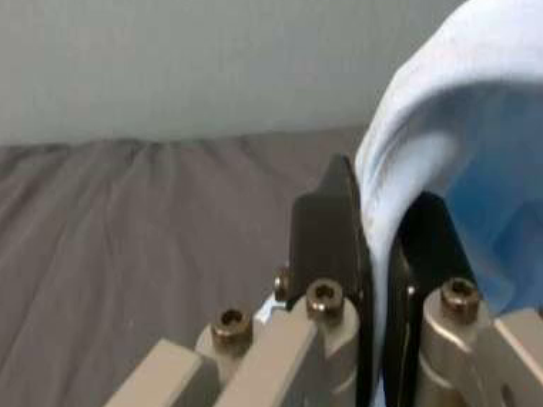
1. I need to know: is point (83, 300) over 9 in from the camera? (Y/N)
Y
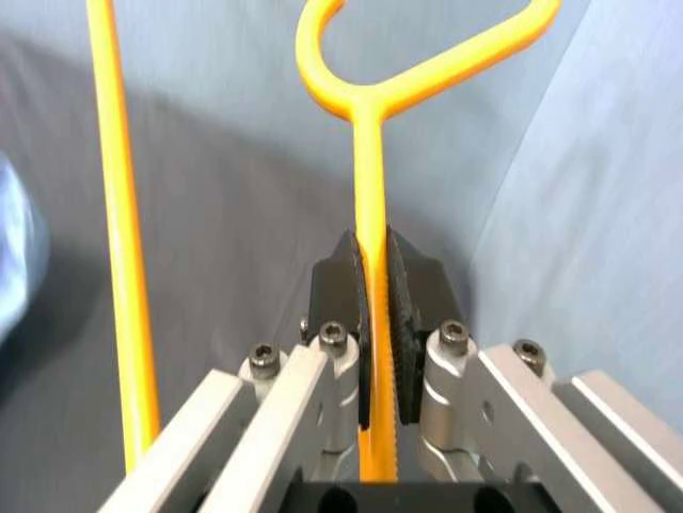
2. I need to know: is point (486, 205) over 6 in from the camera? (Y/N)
Y
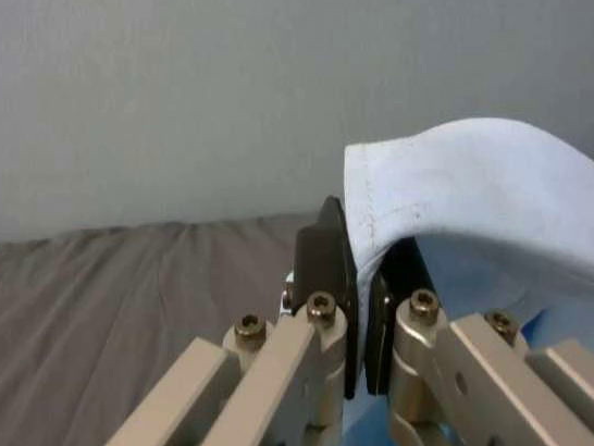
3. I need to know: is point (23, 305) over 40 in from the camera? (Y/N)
N
